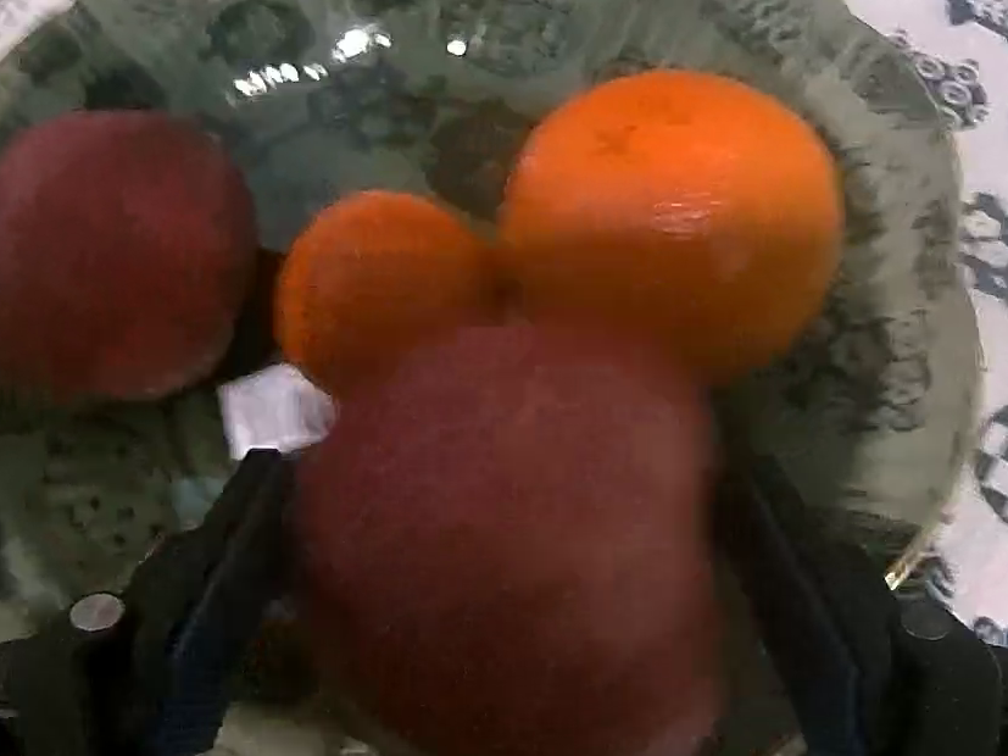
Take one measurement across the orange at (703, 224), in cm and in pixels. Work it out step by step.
Real size: about 6.2 cm
Endpoints: (521, 155), (833, 274)
Size in the image = sqrt((833 - 521)^2 + (274 - 155)^2) = 334 px
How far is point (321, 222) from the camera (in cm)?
14.8
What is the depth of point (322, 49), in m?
0.224
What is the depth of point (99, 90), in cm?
21.1
